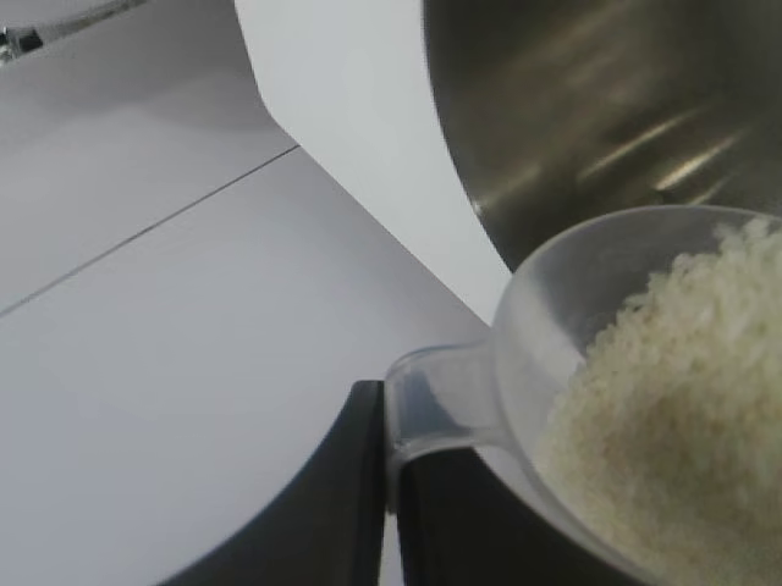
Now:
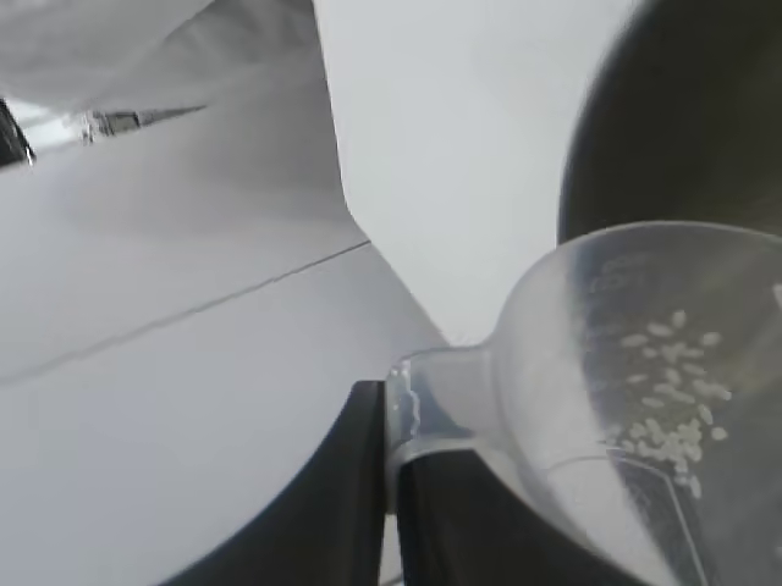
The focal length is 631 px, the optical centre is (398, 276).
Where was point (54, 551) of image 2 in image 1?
[17, 483]
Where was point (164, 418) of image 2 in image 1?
[107, 345]
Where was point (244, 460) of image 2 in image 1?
[195, 373]
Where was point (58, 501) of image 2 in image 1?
[12, 437]
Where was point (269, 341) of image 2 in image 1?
[204, 257]
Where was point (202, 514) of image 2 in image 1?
[159, 428]
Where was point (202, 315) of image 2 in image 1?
[131, 241]
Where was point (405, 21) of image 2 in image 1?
out of view
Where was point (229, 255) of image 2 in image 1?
[150, 178]
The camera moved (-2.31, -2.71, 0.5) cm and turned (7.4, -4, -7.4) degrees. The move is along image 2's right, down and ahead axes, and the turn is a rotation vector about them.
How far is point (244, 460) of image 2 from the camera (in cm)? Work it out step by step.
Match in image 1: (195, 373)
Lens distortion: small
Corrected for the turn = (195, 373) rotated by (-7.4, 4, 7.4) degrees = (222, 431)
Shift in y = 431 − 460 = -29 px
Pixels from centre = 431 − 276 = 155 px
Depth = (focal length × move down − pixels from centre × move ahead) / shift = (631 × (-2.71) − 155 × 0.5) / (-29) = (-1710.01 − 77.5) / (-29) = -1787.51 / (-29) = 61.6 cm
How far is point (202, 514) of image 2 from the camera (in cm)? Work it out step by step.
Match in image 1: (159, 428)
Lens distortion: small
Corrected for the turn = (159, 428) rotated by (-7.4, 4, 7.4) degrees = (177, 482)
Shift in y = 482 − 514 = -32 px
Pixels from centre = 482 − 276 = 206 px
Depth = (focal length × move down − pixels from centre × move ahead) / shift = (631 × (-2.71) − 206 × 0.5) / (-32) = (-1710.01 − 103) / (-32) = -1813.01 / (-32) = 56.7 cm
